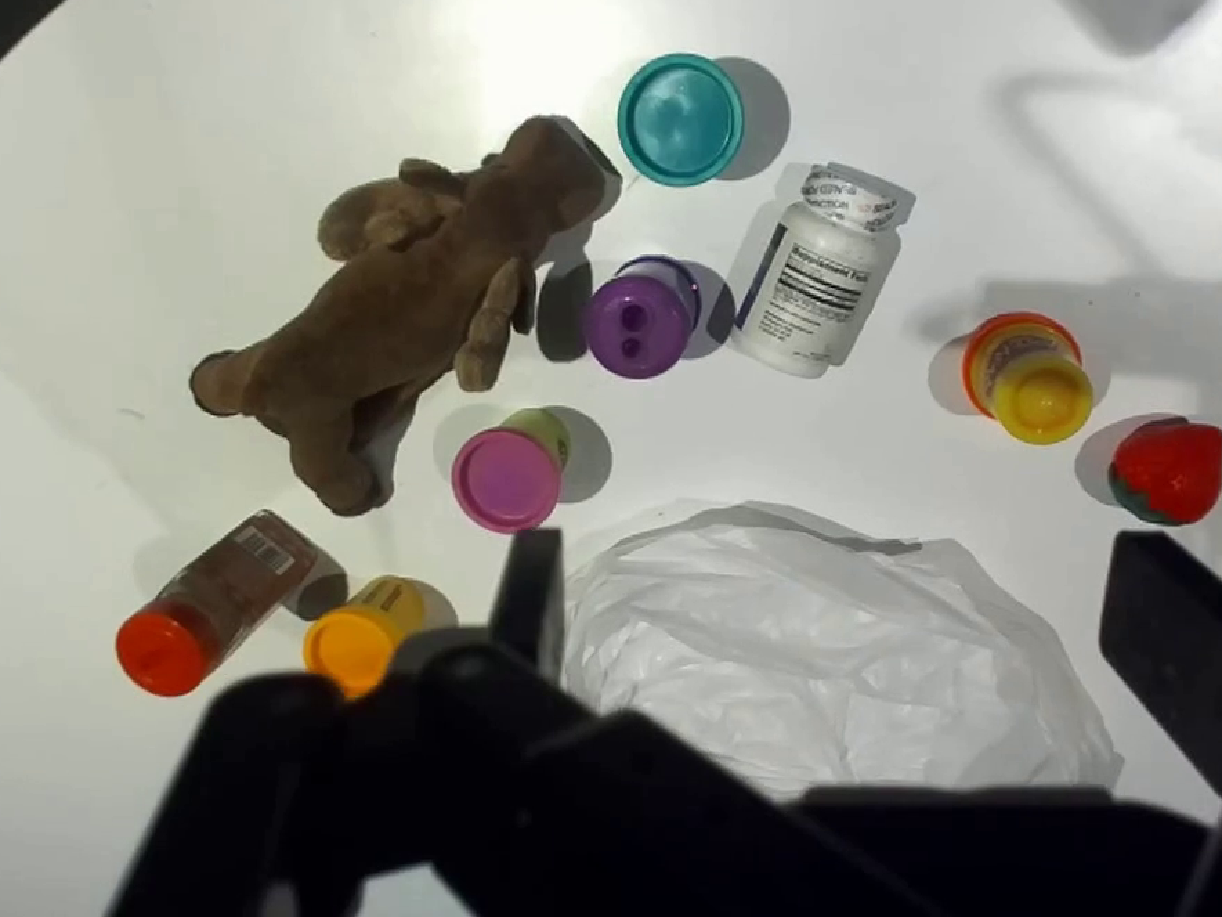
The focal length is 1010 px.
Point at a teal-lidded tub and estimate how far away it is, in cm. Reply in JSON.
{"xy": [680, 118], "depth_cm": 40.1}
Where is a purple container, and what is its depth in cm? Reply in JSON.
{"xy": [640, 322], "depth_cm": 42.5}
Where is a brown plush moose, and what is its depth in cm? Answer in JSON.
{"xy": [382, 309], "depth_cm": 44.1}
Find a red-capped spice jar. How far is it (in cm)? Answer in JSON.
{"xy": [220, 599], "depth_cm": 47.6}
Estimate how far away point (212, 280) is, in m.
0.514
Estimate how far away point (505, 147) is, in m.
0.442
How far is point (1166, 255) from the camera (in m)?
0.438
